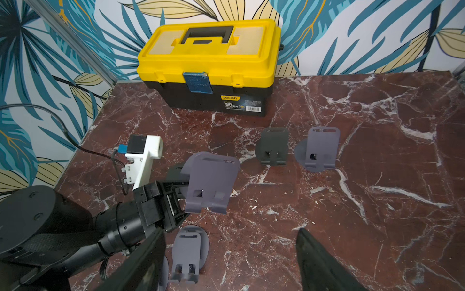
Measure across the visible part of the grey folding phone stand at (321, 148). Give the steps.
Physical size ≈ 9.8 cm
Edge pixels: (296, 145), (336, 151)
Size in pixels = √((336 − 296)² + (151 − 145)²) = 40 px
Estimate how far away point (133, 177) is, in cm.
24.7
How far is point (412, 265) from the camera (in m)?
0.287
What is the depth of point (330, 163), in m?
0.350
